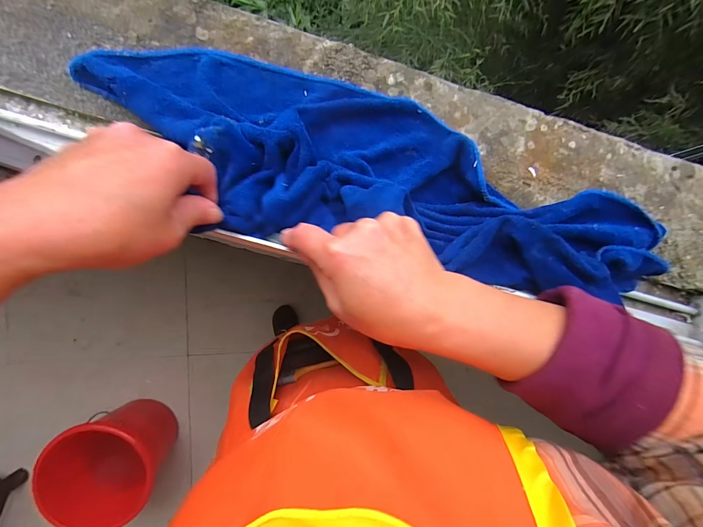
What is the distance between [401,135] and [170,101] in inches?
7.71

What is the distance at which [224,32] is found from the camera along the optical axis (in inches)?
11.28

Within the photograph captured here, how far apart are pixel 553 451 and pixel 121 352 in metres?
1.390

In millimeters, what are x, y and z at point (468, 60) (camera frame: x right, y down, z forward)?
(860, -1488, 2419)

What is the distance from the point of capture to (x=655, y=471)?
0.190 metres

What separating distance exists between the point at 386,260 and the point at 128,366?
1355mm

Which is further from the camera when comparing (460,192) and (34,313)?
(34,313)

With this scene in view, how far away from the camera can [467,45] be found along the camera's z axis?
7.768ft

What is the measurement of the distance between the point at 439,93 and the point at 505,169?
95 millimetres

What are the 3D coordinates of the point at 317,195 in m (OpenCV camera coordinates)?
(-0.028, -0.057, 0.275)

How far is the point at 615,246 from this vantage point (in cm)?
29.4

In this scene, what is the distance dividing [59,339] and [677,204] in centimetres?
159.7

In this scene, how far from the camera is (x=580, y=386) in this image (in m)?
0.189

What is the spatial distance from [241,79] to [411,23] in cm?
251.2

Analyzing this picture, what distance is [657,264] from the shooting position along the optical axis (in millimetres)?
290

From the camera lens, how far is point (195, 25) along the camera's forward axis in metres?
0.284

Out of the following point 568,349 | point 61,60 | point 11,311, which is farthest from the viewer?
point 11,311

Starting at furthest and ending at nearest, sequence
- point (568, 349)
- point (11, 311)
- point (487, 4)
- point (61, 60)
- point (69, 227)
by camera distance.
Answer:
point (487, 4)
point (11, 311)
point (61, 60)
point (568, 349)
point (69, 227)

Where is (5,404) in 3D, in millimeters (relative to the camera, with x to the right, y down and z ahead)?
(-1162, 475, 1109)

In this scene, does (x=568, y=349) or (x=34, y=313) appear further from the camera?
(x=34, y=313)

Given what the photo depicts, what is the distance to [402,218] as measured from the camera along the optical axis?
218 mm

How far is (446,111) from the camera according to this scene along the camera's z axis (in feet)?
1.014

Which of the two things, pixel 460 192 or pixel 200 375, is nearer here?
pixel 460 192
